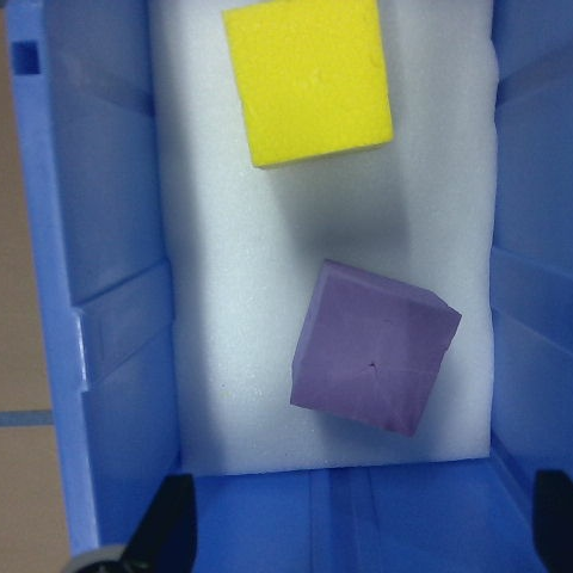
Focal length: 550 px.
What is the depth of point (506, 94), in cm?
26.5
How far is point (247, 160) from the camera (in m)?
0.284
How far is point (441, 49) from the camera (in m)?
0.272
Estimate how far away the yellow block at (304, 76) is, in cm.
21.6
